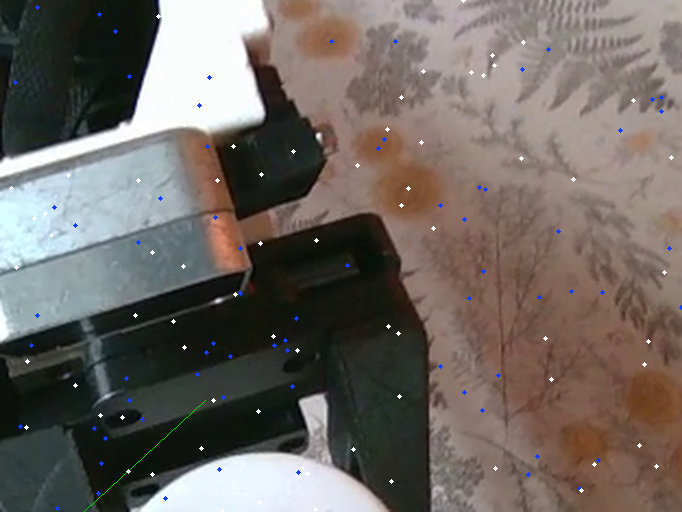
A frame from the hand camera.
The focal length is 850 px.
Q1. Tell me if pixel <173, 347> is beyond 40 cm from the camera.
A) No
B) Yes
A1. A)

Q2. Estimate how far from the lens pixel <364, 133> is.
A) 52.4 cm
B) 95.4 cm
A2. A)

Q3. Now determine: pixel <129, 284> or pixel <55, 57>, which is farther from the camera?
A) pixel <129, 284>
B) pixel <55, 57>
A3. B)

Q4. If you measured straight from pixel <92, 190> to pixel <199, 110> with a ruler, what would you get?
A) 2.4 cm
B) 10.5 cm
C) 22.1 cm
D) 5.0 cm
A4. A)

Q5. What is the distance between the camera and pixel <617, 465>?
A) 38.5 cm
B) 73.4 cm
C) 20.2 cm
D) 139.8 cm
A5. A)

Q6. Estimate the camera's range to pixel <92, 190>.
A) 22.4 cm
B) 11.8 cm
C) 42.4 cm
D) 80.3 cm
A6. B)

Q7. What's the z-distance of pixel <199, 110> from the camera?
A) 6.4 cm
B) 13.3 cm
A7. B)

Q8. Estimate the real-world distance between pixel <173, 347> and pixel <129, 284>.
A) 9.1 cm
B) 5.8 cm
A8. B)

